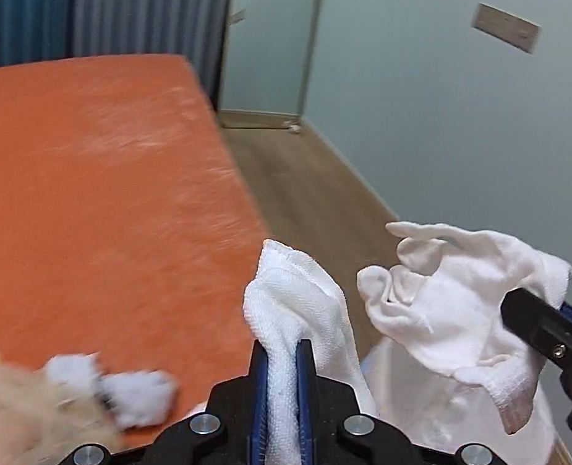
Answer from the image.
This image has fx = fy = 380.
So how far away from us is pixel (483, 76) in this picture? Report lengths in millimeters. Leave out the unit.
1030
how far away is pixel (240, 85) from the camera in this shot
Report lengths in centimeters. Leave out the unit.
203.9
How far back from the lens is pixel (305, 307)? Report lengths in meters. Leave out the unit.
0.127
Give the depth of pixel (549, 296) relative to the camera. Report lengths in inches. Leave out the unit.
5.1
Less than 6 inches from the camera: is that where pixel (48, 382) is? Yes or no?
no
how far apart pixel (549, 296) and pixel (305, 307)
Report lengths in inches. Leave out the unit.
4.1
